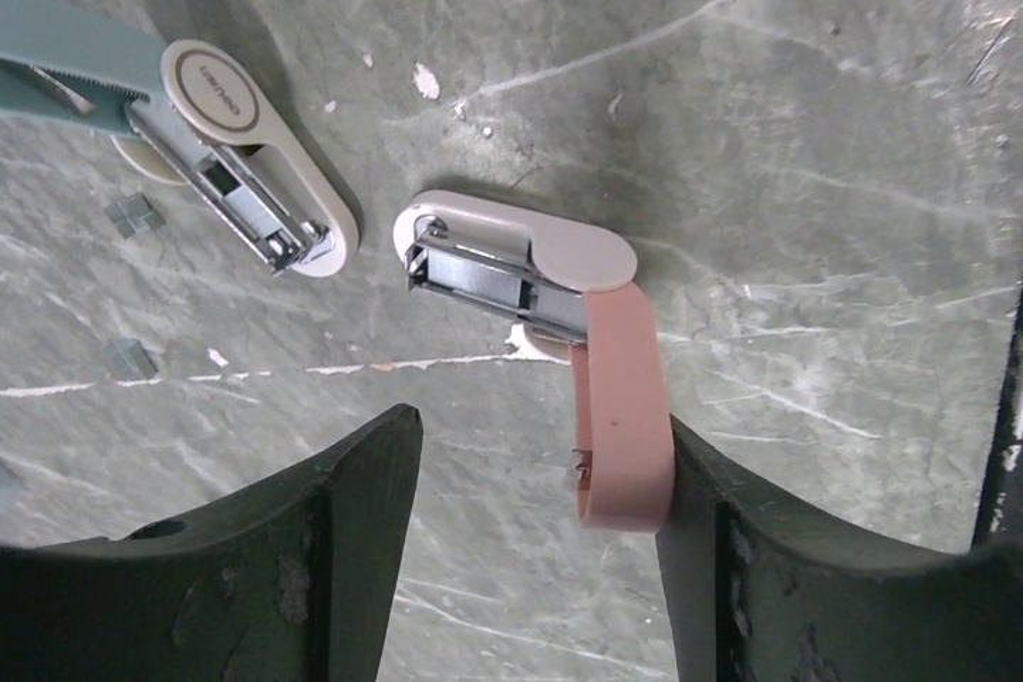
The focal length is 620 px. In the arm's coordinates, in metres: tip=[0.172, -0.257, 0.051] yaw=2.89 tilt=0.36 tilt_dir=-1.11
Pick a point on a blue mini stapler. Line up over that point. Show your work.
Blue mini stapler: pixel (53, 63)
Spot straight below the gripper: (557, 352)
Offset right in the picture: about -0.096 m
Offset up in the picture: about 0.076 m
Picture right, in the arm's axes = (cos(yaw), sin(yaw)) = (cos(2.89), sin(2.89)) = (-0.969, 0.249)
Picture up, in the arm's axes = (-sin(yaw), cos(yaw)) = (-0.249, -0.969)
Move = offset right * picture right + offset up * picture up = -0.096 * (-0.969, 0.249) + 0.076 * (-0.249, -0.969) = (0.074, -0.098) m
New position = tip + move = (0.172, -0.257) + (0.074, -0.098) = (0.246, -0.355) m
Length of the move = sqrt(0.074^2 + (-0.098)^2) = 0.123 m
Lined up to begin with (within 0.02 m)? 0.123 >= 0.02, so no
